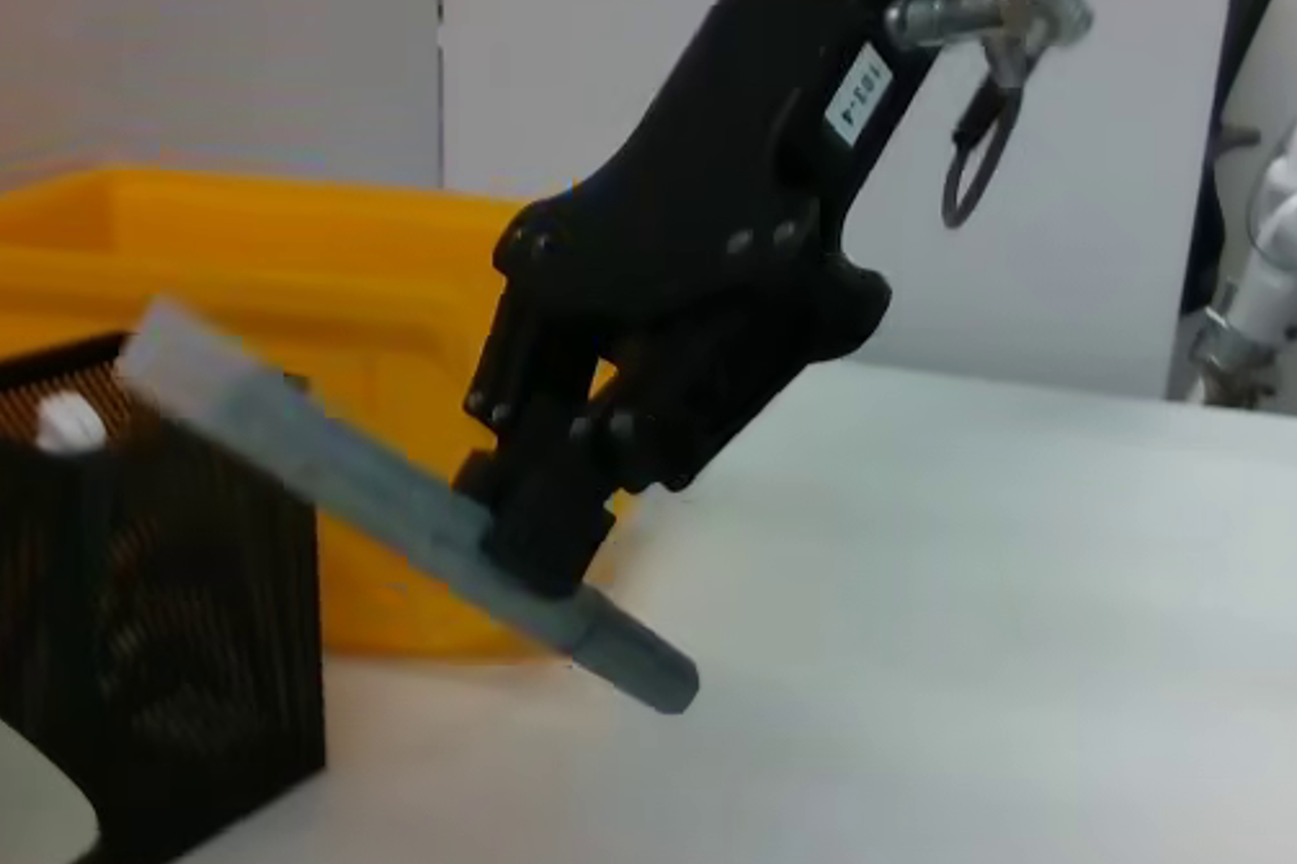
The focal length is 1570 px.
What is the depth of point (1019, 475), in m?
0.67
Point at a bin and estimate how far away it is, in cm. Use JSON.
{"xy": [364, 290], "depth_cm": 43.5}
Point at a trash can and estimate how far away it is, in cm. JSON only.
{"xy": [114, 594], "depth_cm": 35.0}
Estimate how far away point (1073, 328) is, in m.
0.82
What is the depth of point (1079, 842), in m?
0.41
